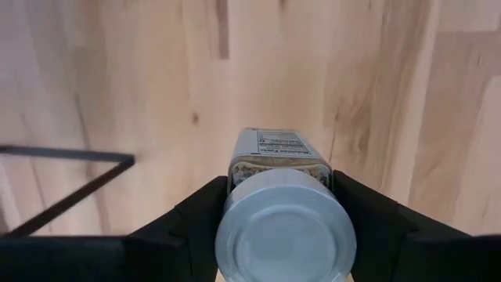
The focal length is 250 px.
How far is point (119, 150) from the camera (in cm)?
29.2
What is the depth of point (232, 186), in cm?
9.4
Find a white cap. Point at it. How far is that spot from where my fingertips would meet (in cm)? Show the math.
Where the fingertips would meet: at (276, 187), depth ≈ 11.0 cm
White cap: at (286, 241), depth ≈ 7.3 cm
Forward = object depth - fingertip depth = 7.3 - 11.0 = -3.7 cm
Right of the fingertips ≈ 0.0 cm
Down from the fingertips ≈ 0.9 cm
Straight-line distance = √(forward² + right² + down²) = √((-3.7)² + 0.0² + 0.9²) = 3.8 cm
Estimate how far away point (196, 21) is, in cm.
23.9
